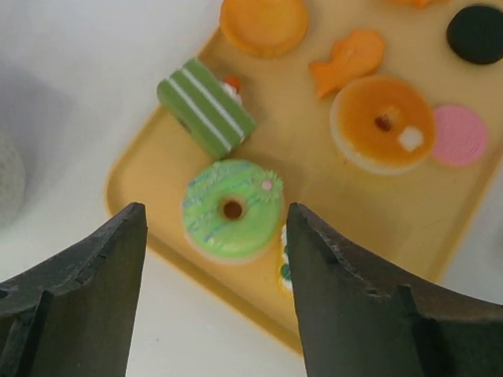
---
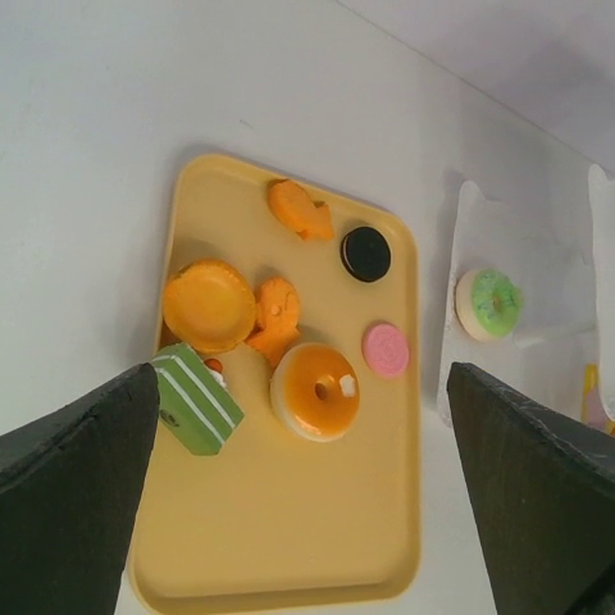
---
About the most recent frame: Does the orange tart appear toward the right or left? left
